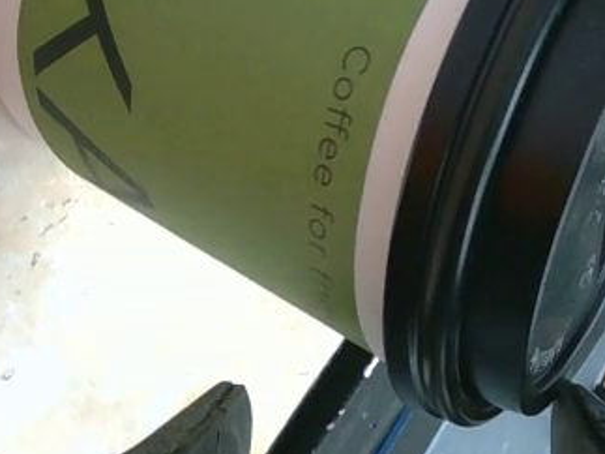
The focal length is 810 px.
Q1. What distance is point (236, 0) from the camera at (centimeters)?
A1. I'd say 11.8 cm.

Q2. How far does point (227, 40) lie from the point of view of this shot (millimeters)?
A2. 118 mm, roughly.

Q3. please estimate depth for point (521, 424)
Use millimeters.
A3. Looks like 618 mm.

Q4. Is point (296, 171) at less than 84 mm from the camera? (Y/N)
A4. N.

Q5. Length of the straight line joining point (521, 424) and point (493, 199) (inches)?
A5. About 22.4 in, straight-line.

